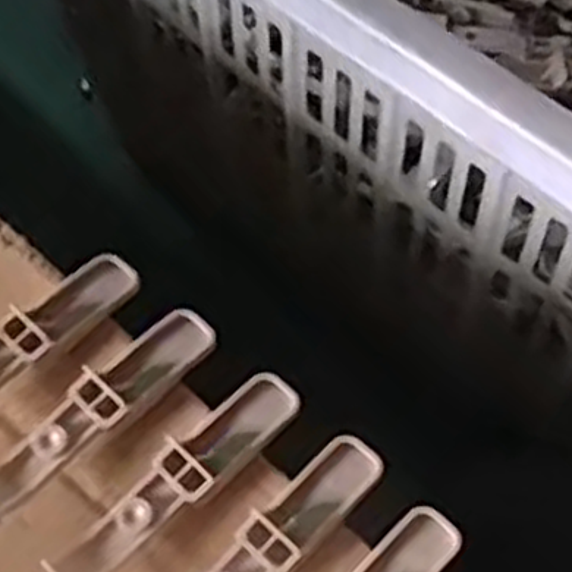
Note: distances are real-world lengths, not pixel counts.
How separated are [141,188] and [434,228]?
1.273 ft

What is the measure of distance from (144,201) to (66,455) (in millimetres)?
525

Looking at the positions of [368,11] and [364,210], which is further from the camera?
[364,210]

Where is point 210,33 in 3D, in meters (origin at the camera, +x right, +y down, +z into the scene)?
(-0.040, -0.137, 0.584)

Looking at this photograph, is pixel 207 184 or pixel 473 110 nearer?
pixel 473 110

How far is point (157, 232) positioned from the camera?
86.5cm

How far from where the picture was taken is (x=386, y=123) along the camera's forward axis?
0.524 metres

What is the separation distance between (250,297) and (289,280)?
0.135 ft

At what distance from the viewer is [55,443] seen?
0.366 m

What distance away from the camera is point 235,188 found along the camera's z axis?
28.52 inches

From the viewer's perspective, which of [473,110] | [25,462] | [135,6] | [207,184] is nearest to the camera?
[25,462]

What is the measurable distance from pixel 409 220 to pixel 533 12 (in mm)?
165

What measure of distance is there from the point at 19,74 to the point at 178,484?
25.18 inches

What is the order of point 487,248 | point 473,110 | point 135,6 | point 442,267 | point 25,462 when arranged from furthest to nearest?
point 135,6 > point 442,267 > point 487,248 > point 473,110 > point 25,462

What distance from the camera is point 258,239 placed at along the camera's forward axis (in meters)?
0.780

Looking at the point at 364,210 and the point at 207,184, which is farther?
the point at 207,184

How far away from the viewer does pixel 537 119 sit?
0.400 metres

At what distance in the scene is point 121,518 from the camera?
13.84 inches

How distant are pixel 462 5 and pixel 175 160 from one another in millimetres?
264

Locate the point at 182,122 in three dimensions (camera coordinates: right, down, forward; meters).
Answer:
(-0.067, -0.107, 0.707)

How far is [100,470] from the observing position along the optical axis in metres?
0.381

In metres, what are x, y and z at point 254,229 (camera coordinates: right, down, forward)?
(-0.022, -0.041, 0.776)

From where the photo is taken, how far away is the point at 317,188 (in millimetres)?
610
